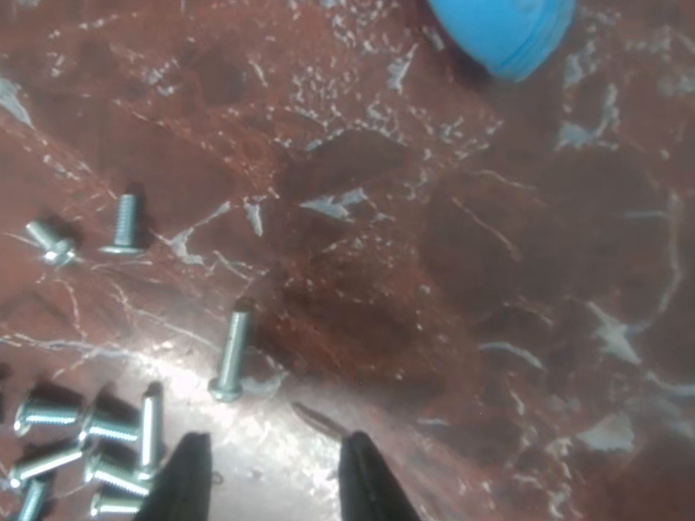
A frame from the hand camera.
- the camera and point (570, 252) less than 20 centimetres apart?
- Yes
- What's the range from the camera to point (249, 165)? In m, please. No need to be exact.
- About 0.11 metres from the camera.
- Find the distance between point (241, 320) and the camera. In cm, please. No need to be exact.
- Around 11 centimetres.
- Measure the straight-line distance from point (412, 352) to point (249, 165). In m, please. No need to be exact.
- That's roughly 0.06 metres.
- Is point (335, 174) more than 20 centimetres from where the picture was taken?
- No
